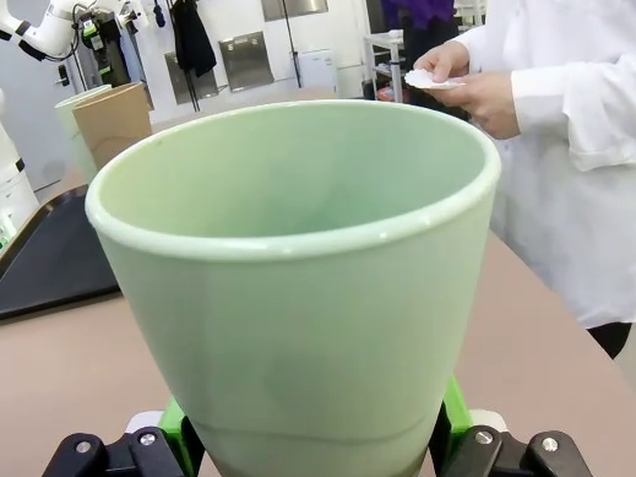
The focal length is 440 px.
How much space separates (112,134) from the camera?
1.417 feet

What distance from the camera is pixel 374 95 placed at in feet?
11.437

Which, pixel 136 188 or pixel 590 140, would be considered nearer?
pixel 136 188

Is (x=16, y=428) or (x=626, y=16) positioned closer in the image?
(x=16, y=428)

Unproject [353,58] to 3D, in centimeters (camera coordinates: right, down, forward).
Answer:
(36.0, -181.4, 422.9)

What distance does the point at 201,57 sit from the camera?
365.5 centimetres

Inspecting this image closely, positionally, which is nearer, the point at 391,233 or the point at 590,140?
the point at 391,233

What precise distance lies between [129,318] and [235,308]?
0.331m

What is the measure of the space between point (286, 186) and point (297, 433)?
6.9 cm

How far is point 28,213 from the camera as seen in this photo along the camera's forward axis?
0.850 m

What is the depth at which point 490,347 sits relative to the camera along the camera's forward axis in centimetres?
25.8

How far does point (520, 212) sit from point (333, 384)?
606 millimetres

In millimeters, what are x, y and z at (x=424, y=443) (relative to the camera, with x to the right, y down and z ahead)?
(26, 50, 99)

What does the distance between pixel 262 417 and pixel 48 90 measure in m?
4.557

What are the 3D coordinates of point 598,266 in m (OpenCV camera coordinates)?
(0.369, 0.035, 0.505)

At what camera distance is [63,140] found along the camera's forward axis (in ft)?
12.475

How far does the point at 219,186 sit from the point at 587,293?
0.575m

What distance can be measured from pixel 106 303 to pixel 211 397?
0.349m

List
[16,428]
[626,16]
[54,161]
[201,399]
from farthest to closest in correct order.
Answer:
[54,161], [626,16], [16,428], [201,399]

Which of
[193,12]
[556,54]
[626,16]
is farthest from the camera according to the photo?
[193,12]

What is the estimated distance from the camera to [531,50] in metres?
0.493

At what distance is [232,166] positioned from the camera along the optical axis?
0.117 metres

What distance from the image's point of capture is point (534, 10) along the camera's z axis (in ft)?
1.528
